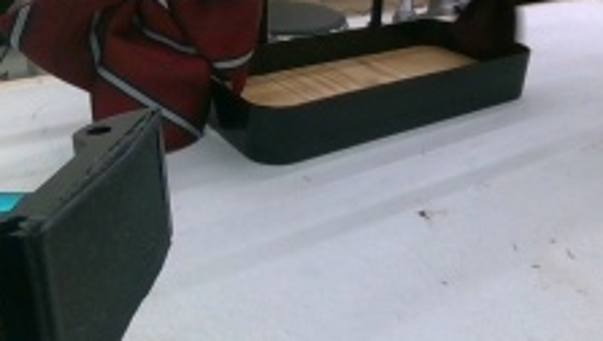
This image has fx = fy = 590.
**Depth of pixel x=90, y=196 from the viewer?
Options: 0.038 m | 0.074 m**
0.074 m

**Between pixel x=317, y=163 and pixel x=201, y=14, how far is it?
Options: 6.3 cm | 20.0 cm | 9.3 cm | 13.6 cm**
9.3 cm

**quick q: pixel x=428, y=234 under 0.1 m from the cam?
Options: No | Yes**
No

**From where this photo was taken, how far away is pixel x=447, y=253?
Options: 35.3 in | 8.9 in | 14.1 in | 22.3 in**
8.9 in

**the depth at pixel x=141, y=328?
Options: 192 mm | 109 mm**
192 mm

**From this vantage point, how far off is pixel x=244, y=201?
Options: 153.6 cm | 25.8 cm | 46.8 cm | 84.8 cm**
25.8 cm

